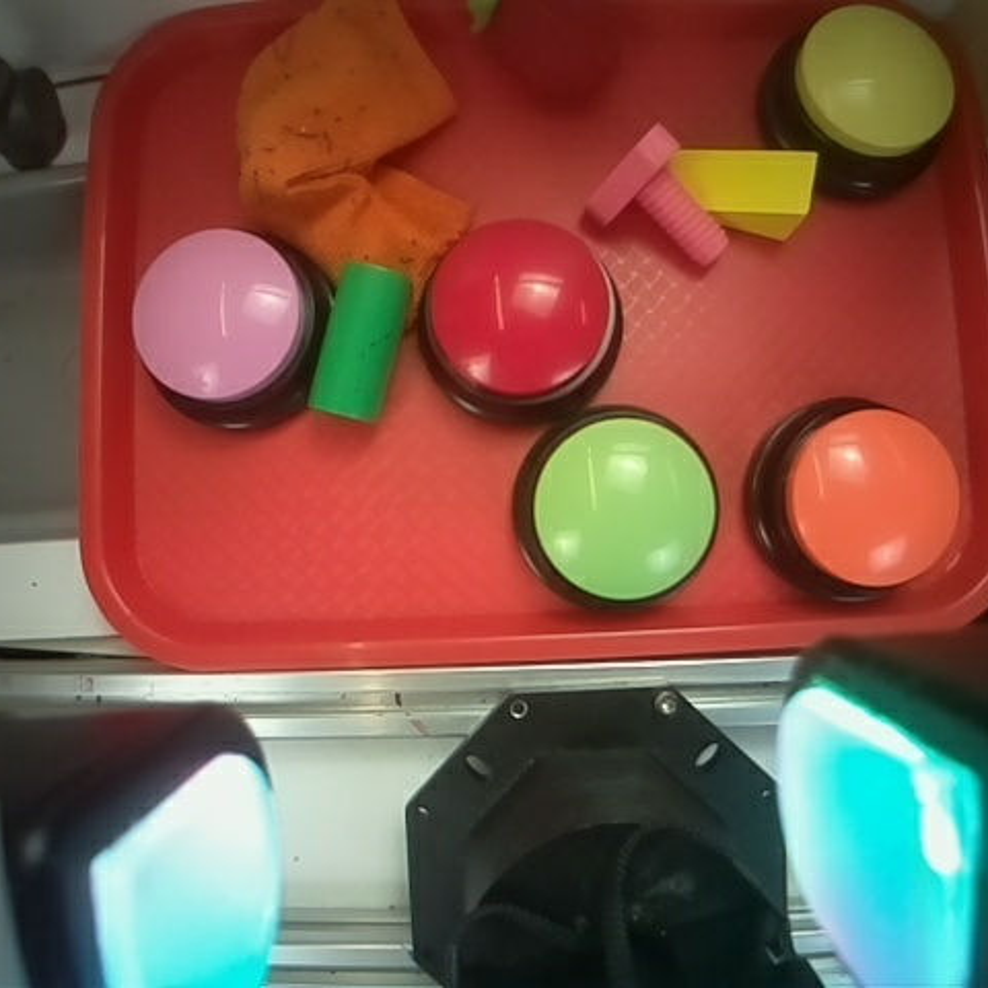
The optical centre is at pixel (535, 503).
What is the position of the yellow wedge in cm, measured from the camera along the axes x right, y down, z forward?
9.2, -13.4, 28.5
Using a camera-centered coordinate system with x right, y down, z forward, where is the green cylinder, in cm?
-6.8, -6.2, 26.1
